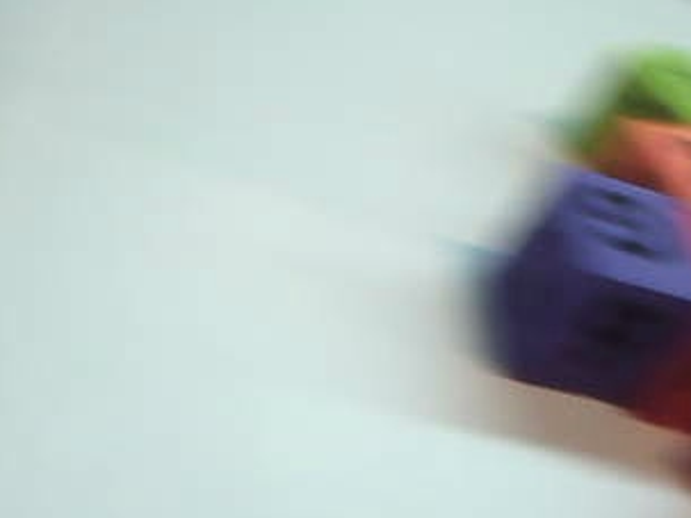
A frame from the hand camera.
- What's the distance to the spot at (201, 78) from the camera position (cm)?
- Its depth is about 36.6 centimeters.
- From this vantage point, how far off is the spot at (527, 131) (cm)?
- Maybe 43.7 centimeters.
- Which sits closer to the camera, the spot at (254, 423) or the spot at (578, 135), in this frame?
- The spot at (254, 423) is the nearer one.
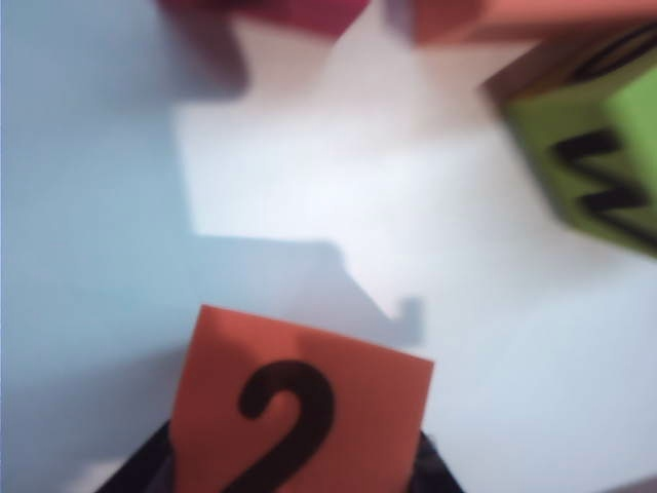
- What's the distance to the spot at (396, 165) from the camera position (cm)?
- Its depth is about 15.0 centimeters.
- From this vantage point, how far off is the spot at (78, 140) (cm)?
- Maybe 13.4 centimeters.
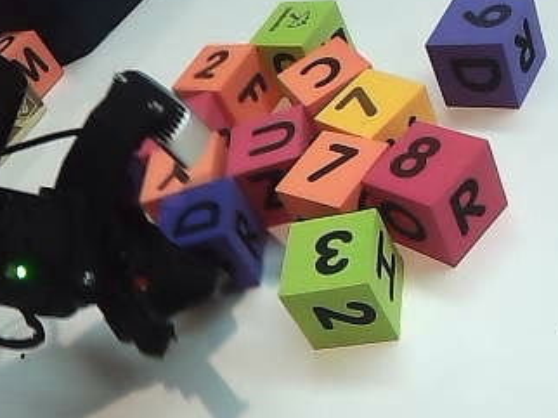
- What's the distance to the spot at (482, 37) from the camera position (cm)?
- Its depth is about 47.2 centimeters.
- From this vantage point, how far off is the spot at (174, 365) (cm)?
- Maybe 46.3 centimeters.
